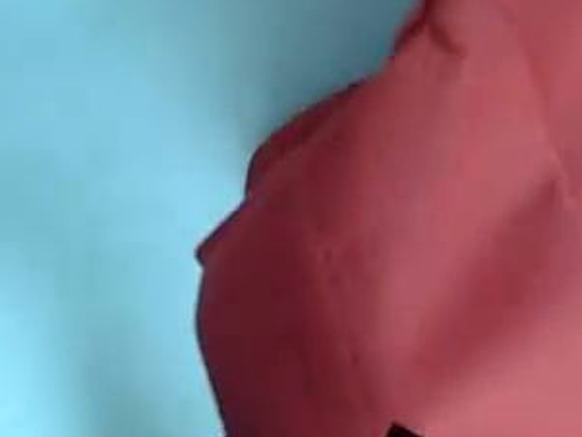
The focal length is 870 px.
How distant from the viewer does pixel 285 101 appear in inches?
5.40

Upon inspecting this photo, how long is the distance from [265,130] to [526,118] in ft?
0.132

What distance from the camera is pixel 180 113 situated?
0.457 feet

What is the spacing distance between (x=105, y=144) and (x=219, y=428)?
5.3 centimetres

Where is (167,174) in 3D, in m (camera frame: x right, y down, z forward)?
(-0.019, -0.007, 0.142)

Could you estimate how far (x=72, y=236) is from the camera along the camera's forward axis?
0.147 metres

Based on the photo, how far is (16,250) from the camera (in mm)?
148

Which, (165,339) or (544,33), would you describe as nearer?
(544,33)

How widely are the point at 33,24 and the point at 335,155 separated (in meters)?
0.049

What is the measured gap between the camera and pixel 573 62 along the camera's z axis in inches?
5.11

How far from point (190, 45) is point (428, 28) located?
1.41 inches

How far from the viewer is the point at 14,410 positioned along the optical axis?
0.158 meters

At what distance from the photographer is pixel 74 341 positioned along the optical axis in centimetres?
15.3

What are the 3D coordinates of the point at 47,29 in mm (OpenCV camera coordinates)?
(-36, -28, 138)

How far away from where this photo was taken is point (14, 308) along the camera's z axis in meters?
0.152

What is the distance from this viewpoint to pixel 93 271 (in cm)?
14.8

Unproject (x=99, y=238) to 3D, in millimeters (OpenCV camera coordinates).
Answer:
(-31, 4, 147)

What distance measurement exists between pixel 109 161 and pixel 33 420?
1.98 inches

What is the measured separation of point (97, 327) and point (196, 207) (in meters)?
0.028
